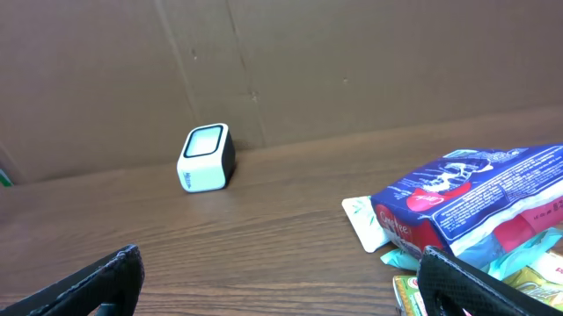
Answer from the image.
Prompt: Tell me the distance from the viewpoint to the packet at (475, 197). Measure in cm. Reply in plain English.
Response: The range from the camera to the packet at (475, 197) is 19.9cm.

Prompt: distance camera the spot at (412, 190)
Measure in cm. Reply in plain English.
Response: Measured from the camera, the spot at (412, 190) is 25.8cm away.

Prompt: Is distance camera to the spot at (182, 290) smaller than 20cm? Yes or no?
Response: No

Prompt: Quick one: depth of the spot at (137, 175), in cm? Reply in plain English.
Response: The distance from the camera to the spot at (137, 175) is 68.5cm.

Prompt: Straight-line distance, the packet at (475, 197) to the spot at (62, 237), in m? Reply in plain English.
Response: Between the packet at (475, 197) and the spot at (62, 237), the distance is 0.622m.

